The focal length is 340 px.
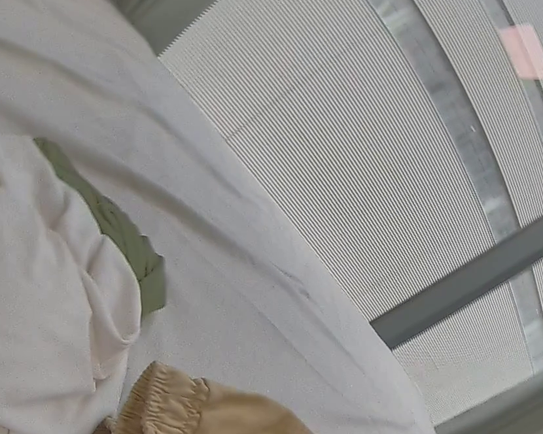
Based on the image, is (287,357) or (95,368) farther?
(287,357)

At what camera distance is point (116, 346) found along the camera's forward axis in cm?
16.7

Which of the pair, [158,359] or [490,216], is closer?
[158,359]

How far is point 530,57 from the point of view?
1.049 meters

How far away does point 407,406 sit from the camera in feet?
2.781

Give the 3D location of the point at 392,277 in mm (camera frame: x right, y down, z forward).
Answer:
(494, 228, 1319)

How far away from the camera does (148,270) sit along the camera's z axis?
247 millimetres

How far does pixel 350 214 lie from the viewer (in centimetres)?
124.3

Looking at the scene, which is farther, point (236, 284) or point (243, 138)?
point (243, 138)

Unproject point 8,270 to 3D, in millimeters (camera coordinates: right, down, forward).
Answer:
(-119, 16, 131)

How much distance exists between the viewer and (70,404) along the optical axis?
12.7cm

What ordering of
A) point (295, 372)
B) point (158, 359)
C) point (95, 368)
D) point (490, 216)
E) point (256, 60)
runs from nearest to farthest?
point (95, 368) < point (158, 359) < point (295, 372) < point (256, 60) < point (490, 216)

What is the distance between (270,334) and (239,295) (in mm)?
66

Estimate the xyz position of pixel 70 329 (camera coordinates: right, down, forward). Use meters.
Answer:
(-0.097, 0.048, 0.143)

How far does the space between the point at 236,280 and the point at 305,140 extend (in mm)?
818

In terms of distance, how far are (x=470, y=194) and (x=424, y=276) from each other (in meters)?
0.382

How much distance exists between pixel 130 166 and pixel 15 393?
0.313m

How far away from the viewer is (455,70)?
109.4cm

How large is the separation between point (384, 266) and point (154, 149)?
41.78 inches

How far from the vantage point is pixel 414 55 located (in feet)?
3.557

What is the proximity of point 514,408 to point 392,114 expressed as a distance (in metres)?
1.509

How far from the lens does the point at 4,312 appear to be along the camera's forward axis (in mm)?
117

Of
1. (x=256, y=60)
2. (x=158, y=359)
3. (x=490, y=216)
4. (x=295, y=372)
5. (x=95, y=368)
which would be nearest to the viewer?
(x=95, y=368)
